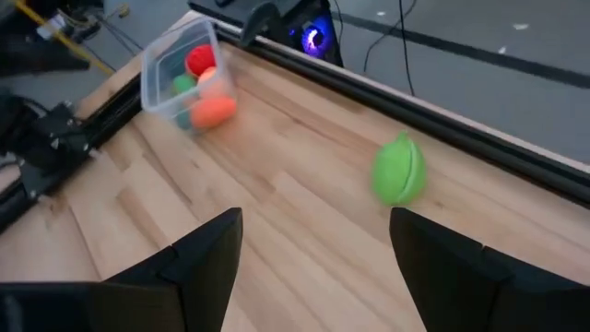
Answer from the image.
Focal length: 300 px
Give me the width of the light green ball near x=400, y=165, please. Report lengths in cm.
5.7 centimeters.
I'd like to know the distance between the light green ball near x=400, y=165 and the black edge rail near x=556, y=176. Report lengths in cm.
13.0 centimeters.
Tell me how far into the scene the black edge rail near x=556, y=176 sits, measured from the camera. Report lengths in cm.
25.9 centimeters.
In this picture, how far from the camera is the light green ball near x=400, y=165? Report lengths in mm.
287 millimeters.
